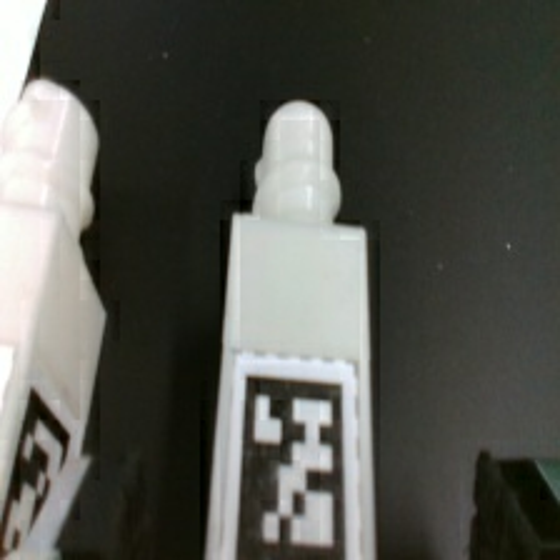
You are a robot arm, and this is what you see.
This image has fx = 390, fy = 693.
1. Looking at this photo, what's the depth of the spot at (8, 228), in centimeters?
8.6 centimeters.
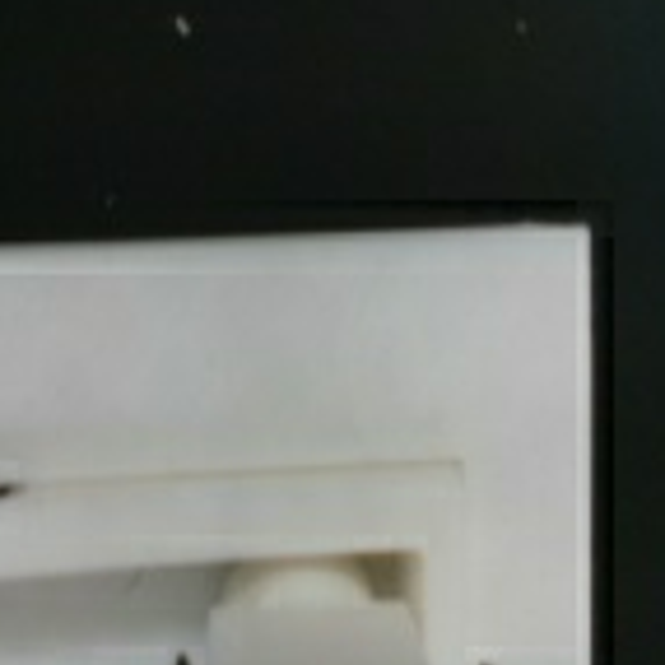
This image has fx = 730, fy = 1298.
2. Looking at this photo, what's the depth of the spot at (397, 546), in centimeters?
11.5 centimeters.
